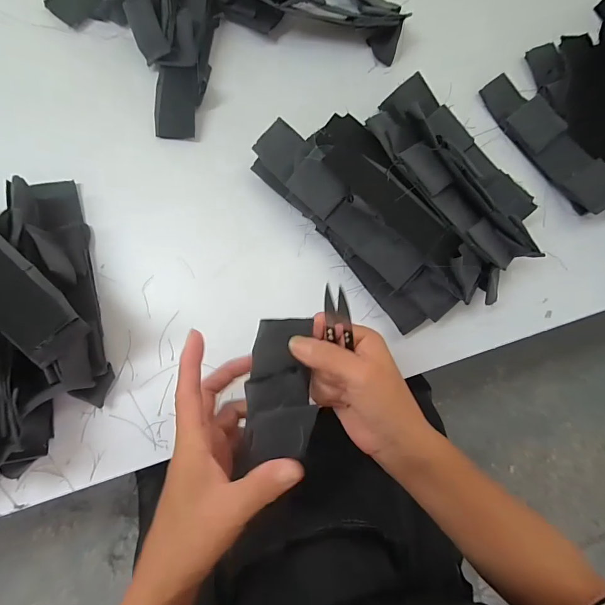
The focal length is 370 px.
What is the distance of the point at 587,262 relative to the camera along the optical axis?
44.1 cm

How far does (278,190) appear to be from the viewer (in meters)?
0.376

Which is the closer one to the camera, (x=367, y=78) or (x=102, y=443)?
(x=102, y=443)

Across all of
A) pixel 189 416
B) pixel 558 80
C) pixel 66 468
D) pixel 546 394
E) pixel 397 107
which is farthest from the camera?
pixel 546 394

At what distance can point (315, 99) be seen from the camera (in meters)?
0.421

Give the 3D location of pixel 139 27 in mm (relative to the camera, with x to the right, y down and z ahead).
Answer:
(-166, -280, 375)

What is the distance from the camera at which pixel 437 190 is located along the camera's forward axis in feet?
1.177

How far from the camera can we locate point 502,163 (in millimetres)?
434

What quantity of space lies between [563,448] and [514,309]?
108.6 centimetres

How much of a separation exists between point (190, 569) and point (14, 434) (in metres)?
0.186

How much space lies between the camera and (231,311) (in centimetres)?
38.6

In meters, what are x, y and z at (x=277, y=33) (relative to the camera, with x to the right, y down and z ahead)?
(-0.029, -0.311, 0.425)

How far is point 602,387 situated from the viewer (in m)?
1.163

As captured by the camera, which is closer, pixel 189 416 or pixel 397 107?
pixel 189 416

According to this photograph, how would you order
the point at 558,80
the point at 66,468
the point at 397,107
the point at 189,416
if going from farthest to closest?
the point at 558,80 → the point at 397,107 → the point at 66,468 → the point at 189,416

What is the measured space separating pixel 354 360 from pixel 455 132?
306 millimetres

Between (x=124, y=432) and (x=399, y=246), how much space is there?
32.1cm

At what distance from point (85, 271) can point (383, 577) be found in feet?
1.258

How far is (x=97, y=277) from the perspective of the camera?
0.370 meters

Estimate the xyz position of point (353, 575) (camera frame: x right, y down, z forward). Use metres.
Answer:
(0.043, 0.229, 0.309)

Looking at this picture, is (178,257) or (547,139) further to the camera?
(547,139)

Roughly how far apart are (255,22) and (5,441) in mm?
475

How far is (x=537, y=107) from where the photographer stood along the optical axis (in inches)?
17.17
